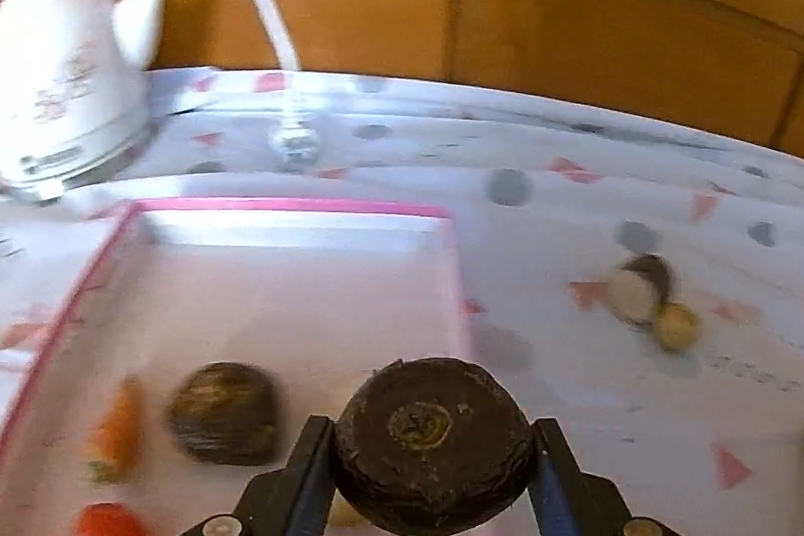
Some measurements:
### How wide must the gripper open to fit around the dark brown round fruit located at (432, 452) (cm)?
4 centimetres

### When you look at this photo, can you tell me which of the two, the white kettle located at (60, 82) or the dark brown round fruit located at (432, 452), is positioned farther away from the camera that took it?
The white kettle

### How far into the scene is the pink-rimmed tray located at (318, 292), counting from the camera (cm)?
26 centimetres

